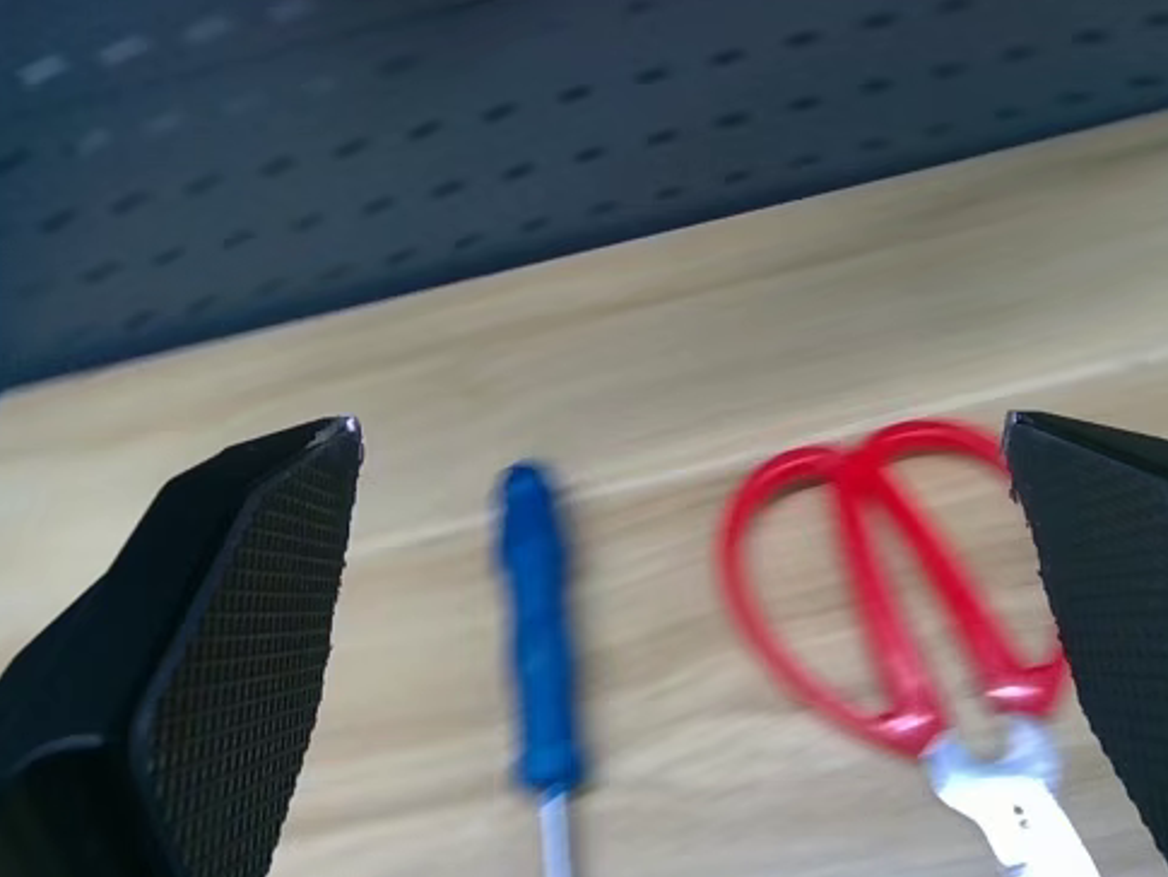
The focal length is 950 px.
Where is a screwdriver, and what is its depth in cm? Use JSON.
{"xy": [540, 632], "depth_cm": 24.5}
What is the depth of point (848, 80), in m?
0.301
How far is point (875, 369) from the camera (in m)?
0.289
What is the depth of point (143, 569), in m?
0.069
